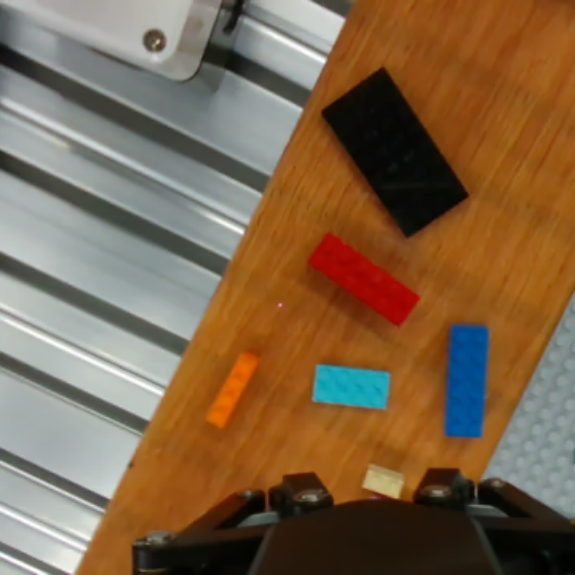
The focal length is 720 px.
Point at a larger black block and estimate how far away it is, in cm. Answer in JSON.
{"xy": [374, 122], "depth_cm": 29.9}
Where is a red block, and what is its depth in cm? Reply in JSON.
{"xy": [356, 273], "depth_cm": 30.1}
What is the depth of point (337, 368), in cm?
31.2
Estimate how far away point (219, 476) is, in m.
0.321
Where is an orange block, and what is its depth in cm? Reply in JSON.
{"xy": [246, 364], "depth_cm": 30.5}
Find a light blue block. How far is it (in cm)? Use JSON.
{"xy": [356, 388], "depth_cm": 31.3}
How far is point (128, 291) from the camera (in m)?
0.312
